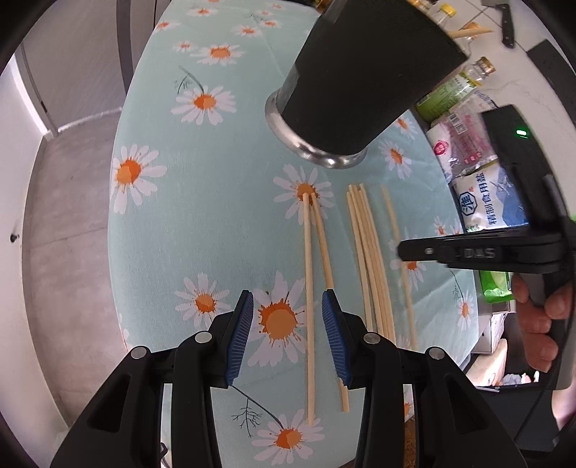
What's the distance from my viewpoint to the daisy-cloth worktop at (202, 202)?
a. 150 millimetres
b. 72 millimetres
a
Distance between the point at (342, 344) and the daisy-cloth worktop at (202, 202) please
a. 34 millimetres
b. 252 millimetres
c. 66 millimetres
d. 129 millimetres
d
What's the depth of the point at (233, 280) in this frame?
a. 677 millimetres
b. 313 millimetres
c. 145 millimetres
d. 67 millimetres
c
